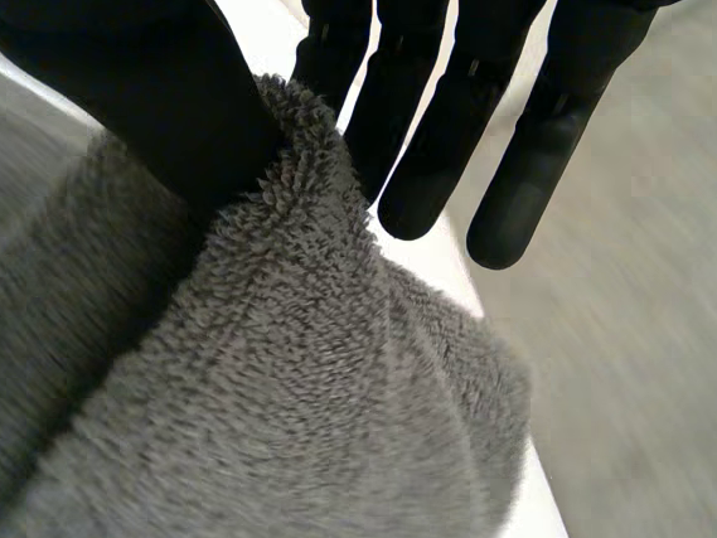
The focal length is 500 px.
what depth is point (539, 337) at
Approx. 70.3 centimeters
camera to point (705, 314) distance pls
Approx. 60.3 centimeters
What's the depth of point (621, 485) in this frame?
Approx. 60.1 centimeters
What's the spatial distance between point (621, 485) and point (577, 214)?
Approx. 35.7 centimeters
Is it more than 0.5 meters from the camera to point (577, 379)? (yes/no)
Yes
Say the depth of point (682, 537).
Approx. 55.8 centimeters
